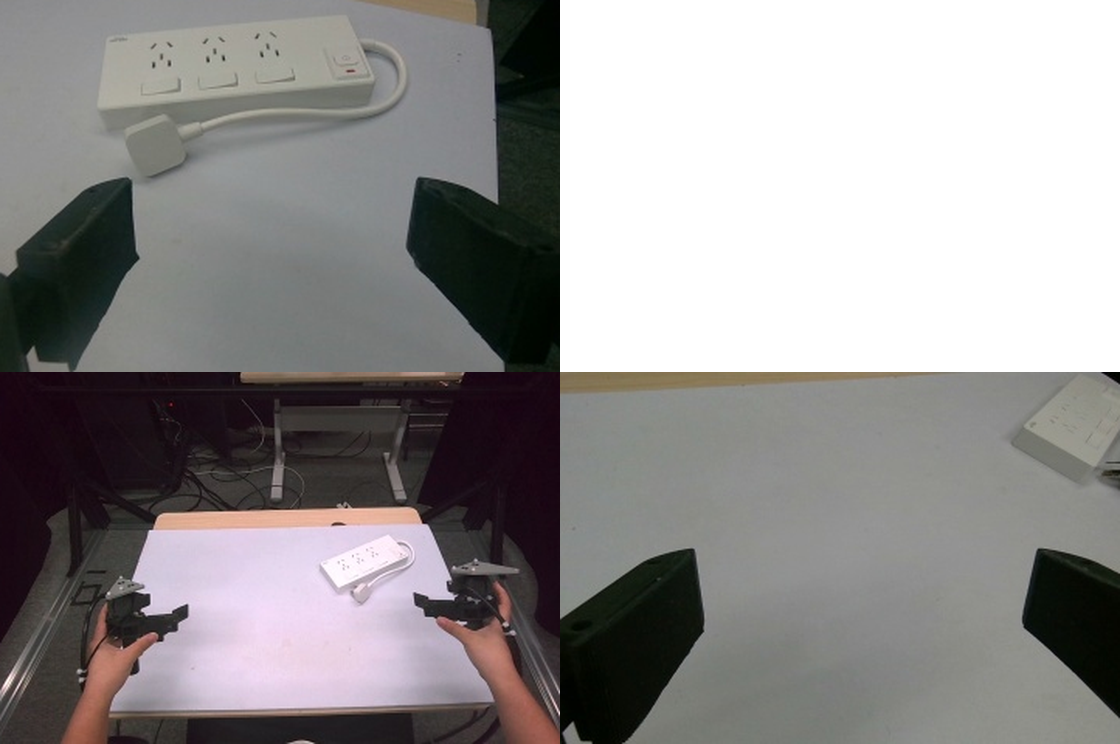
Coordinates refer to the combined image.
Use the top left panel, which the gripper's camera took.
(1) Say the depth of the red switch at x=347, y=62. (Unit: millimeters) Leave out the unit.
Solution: 284
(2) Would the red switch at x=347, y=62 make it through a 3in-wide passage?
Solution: yes
